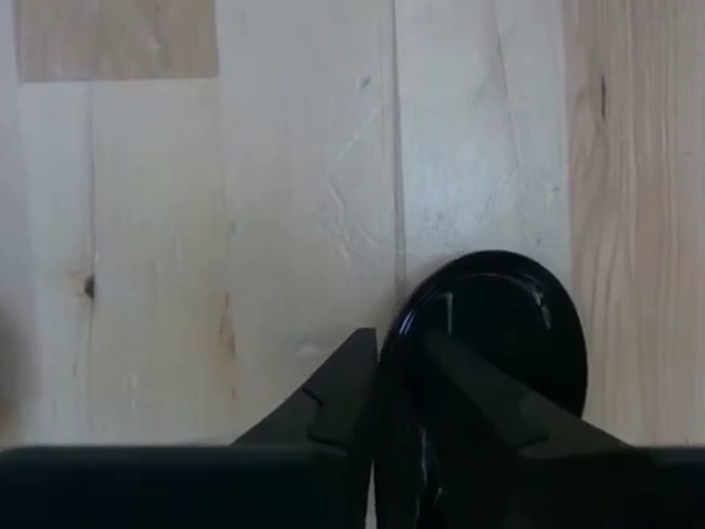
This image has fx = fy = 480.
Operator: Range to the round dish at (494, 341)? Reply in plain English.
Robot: 114 mm from the camera.
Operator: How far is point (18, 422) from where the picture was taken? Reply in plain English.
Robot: I'd estimate 115 mm.
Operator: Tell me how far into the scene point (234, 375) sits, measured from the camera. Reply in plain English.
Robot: Around 118 mm.
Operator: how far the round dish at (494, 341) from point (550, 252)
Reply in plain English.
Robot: My estimate is 29 mm.
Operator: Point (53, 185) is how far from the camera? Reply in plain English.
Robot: I'd say 114 mm.
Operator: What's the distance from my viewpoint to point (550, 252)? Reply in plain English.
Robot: Approximately 123 mm.
